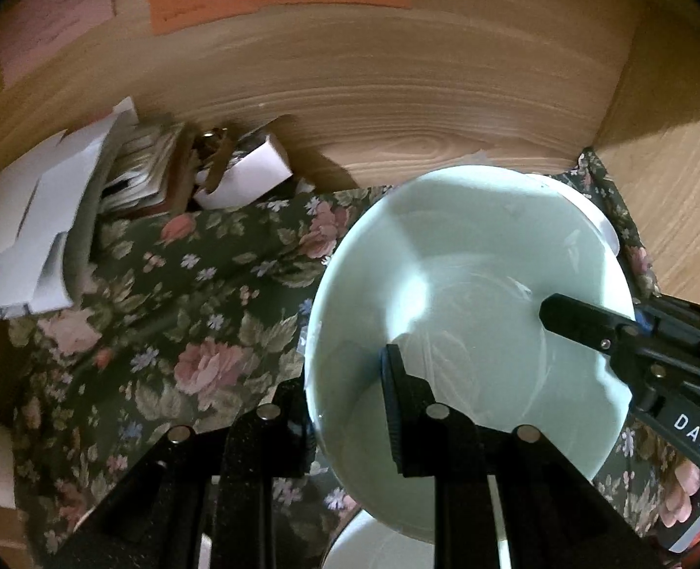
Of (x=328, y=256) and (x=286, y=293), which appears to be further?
(x=328, y=256)

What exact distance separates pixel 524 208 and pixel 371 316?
8.1 centimetres

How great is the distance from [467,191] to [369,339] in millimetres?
72

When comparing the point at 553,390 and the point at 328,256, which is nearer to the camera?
the point at 553,390

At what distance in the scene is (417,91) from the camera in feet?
0.767

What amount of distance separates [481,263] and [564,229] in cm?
4.5

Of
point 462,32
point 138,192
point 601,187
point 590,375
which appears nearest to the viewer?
point 590,375

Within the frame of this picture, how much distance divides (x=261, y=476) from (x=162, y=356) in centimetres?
20.0

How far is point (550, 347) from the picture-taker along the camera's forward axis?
0.128 metres

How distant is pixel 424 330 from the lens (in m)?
0.136

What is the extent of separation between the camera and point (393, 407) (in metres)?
0.086

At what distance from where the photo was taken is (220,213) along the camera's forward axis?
0.178 m

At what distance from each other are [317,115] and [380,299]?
0.203 meters

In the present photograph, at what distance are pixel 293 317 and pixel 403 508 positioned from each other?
0.540 ft

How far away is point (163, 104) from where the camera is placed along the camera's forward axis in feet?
0.611

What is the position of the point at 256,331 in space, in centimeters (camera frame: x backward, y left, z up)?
(-22.2, 7.2, -3.6)

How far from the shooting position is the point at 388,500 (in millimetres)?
88

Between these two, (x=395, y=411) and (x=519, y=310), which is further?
(x=519, y=310)

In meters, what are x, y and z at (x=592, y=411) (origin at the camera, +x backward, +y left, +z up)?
(-0.100, -0.117, -0.062)

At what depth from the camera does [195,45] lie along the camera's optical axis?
0.154 m

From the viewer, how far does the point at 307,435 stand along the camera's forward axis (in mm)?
75

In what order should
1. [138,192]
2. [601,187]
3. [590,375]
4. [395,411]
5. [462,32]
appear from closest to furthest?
1. [395,411]
2. [590,375]
3. [138,192]
4. [462,32]
5. [601,187]

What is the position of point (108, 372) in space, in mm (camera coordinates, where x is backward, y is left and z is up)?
(-189, 210, -78)
